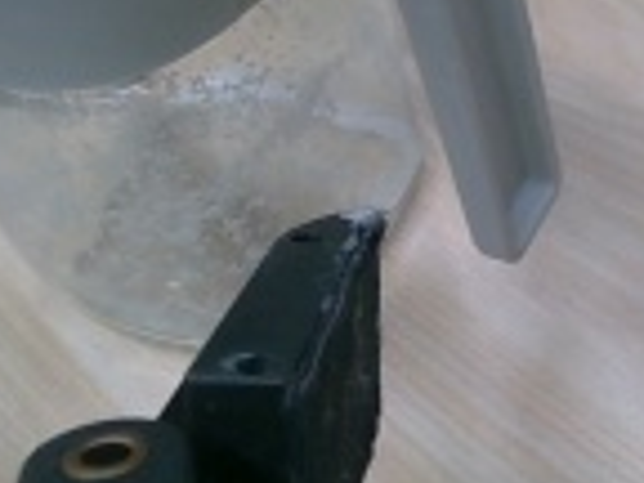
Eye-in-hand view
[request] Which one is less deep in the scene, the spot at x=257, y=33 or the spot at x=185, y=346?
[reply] the spot at x=257, y=33
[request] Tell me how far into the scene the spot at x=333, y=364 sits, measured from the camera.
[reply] 3.2 inches
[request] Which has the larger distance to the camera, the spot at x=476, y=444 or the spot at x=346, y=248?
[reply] the spot at x=476, y=444
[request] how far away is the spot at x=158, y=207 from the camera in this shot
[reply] 6.5 inches
